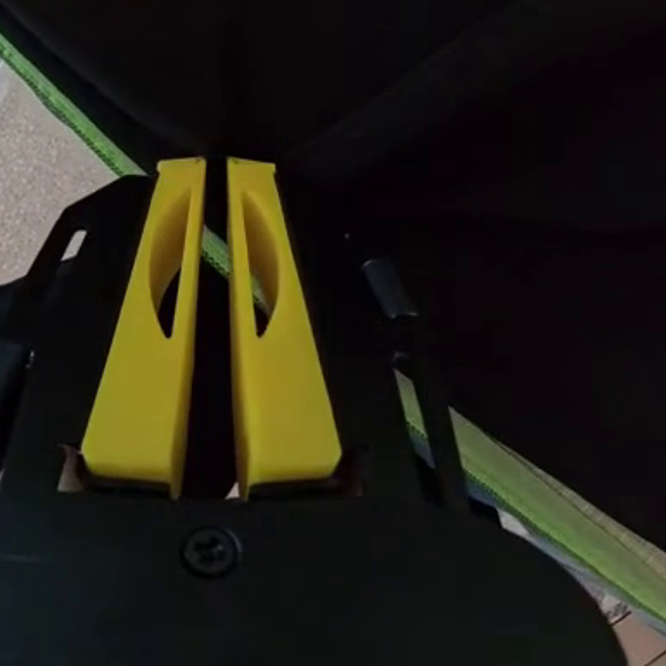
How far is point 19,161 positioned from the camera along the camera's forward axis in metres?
0.776

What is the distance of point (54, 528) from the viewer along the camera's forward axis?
5.0 centimetres

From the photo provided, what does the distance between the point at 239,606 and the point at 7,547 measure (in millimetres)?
27

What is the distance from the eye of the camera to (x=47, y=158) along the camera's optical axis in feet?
2.530

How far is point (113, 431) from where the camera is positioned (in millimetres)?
65

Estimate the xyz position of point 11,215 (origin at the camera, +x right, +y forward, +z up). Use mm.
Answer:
(-651, 813, 209)

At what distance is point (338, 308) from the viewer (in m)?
0.088

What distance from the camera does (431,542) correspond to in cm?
6.0

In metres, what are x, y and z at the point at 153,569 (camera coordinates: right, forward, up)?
(-0.018, 0.051, -0.028)

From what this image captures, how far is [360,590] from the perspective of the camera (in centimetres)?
5.5

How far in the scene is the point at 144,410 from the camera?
68 millimetres

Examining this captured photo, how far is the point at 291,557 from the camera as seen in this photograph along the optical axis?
2.18 inches

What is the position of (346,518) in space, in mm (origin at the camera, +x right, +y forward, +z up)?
(2, 60, -23)
